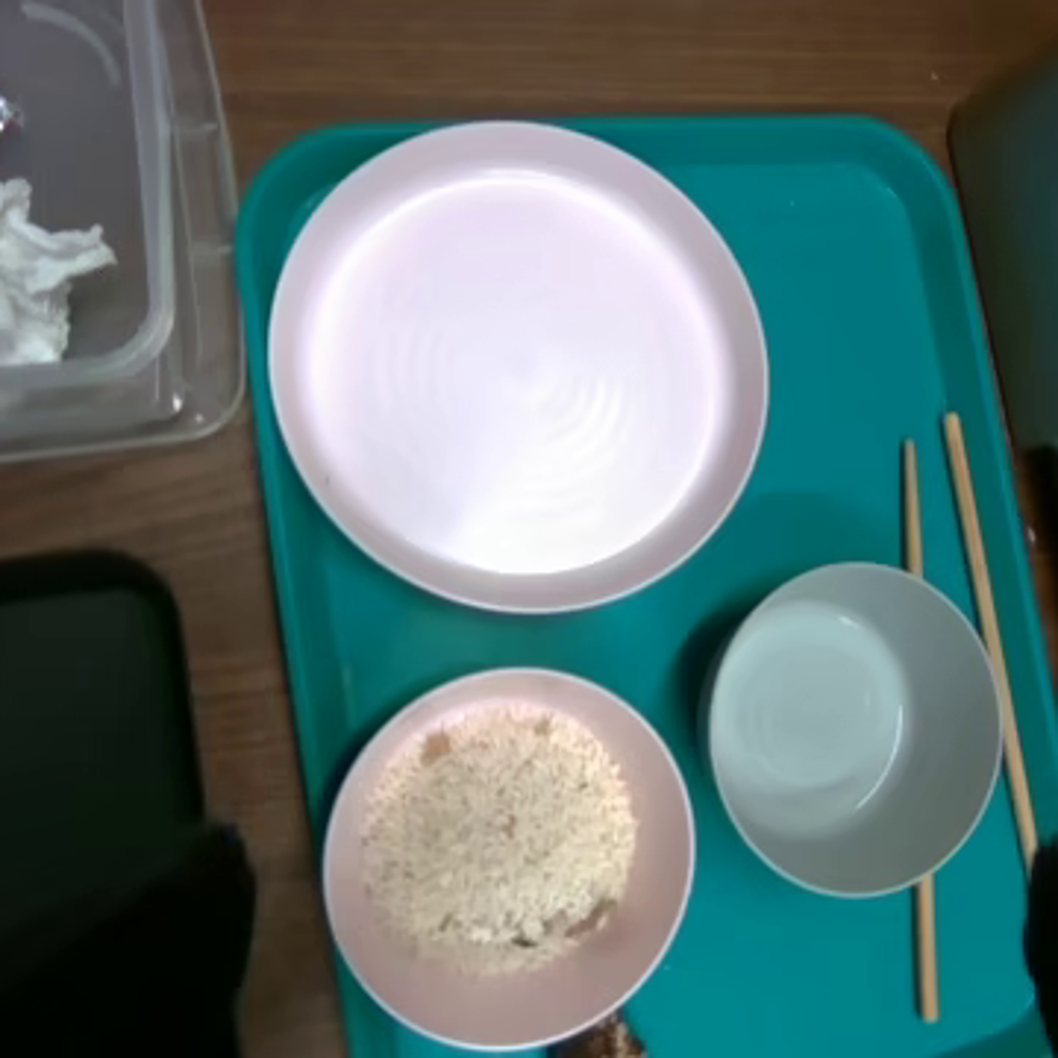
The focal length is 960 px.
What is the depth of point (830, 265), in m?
0.419
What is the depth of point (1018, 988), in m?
0.406
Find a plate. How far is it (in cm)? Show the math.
Position in the image: (518, 377)
Edge pixels: (271, 367), (765, 367)
Size in the image = 765 - 271 = 494 px
Real size ~ 18.5 cm
Distance from the camera = focal length * real size / size in the image = 960 * 18.5 / 494 = 36.0 cm
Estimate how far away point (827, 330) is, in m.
0.415
